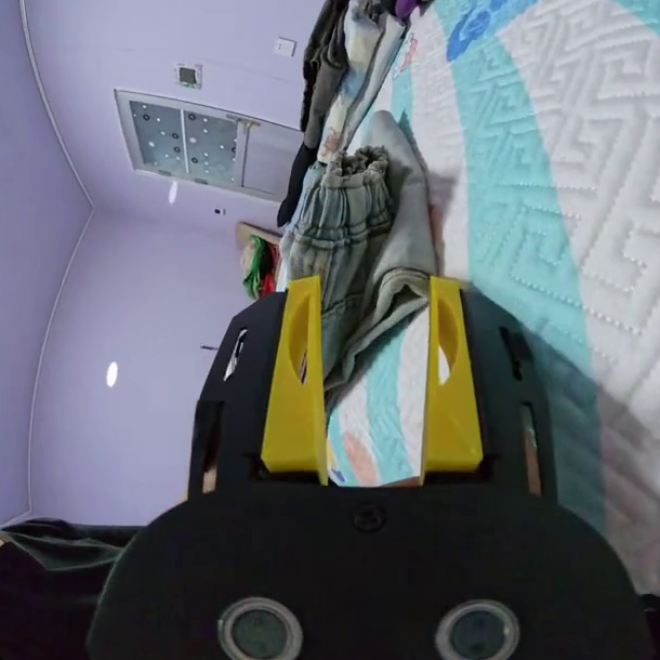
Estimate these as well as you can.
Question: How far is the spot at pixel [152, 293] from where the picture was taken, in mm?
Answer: 2505 millimetres

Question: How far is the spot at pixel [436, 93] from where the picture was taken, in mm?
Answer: 215 millimetres

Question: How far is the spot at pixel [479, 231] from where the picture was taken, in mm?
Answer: 142 millimetres

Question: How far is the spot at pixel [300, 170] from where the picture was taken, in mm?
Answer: 690 millimetres

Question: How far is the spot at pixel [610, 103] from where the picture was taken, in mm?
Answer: 62 millimetres

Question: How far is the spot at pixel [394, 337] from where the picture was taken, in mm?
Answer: 218 millimetres

